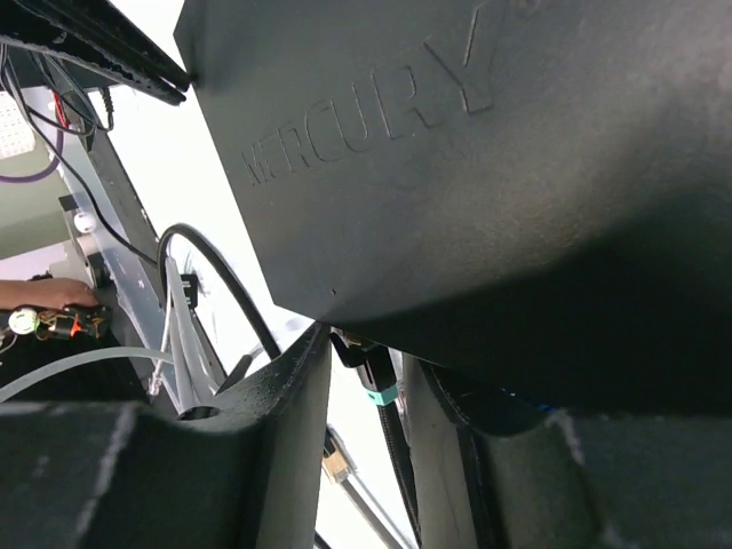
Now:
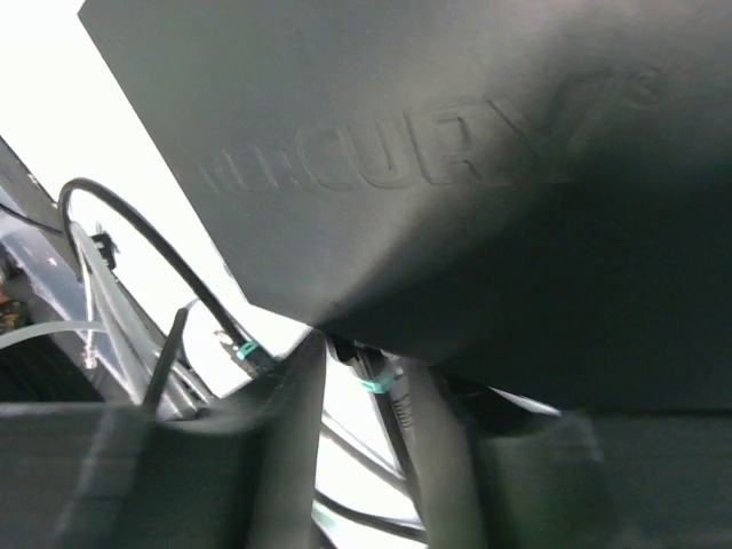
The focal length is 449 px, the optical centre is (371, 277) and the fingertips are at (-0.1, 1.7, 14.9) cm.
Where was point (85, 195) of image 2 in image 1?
[183, 240]
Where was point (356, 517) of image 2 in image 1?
out of view
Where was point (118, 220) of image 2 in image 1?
[205, 264]
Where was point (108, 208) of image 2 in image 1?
[199, 254]
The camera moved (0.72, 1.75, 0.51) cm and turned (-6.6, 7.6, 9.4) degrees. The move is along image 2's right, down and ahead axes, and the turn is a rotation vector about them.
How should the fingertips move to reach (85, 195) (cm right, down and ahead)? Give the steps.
In image 1: (183, 240)
Lens distortion: small
Without the rotation = (183, 240) rotated by (6.6, -7.6, -9.4) degrees = (97, 222)
Disparity in y = 222 - 195 = 27 px
Pixels from centre = 222 - 277 = -55 px
Depth = (focal length · move down - pixels from centre · move ahead) / disparity = (449 · 1.75 - (-55) · 0.51) / 27 = (785.75 - (-28.05)) / 27 = 813.8 / 27 = 30.1 cm
Right of the camera ≈ -19.4 cm
Down from the camera ≈ -5.6 cm
Offset = (right, down, depth) - fingertips = (-19.4, -5.6, 30.1) - (-0.1, 1.7, 14.9) = (-19.3, -7.3, 15.2) cm
If I closed now, would that point be between the fingertips? no
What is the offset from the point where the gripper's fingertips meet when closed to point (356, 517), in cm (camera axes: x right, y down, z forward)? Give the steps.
In image 1: out of view, so can't triangulate
Estimated depth ≈ 32.9 cm
Right of the camera ≈ -1.1 cm
Down from the camera ≈ 17.8 cm
Offset = (right, down, depth) - fingertips = (-1.1, 17.8, 32.9) - (-0.1, 1.7, 14.9) = (-1.0, 16.1, 18.0) cm
If I closed now, would that point be between the fingertips? no
